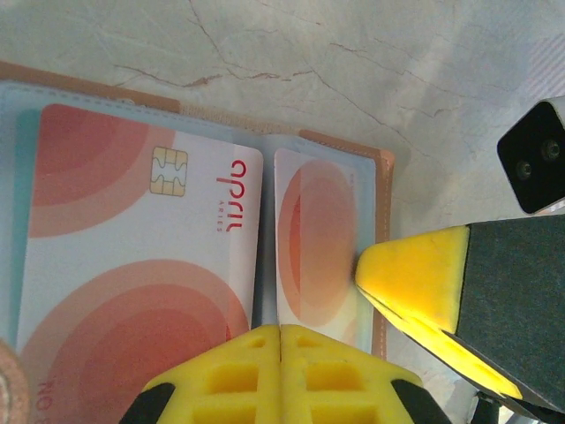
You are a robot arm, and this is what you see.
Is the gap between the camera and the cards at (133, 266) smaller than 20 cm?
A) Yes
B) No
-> A
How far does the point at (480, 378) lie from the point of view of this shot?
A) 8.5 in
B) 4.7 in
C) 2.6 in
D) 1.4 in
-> B
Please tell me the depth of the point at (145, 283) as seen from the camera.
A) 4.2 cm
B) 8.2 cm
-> B
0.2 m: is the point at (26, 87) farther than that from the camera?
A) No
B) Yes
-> A
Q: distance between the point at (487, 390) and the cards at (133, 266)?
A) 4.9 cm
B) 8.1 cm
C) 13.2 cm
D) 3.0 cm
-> C
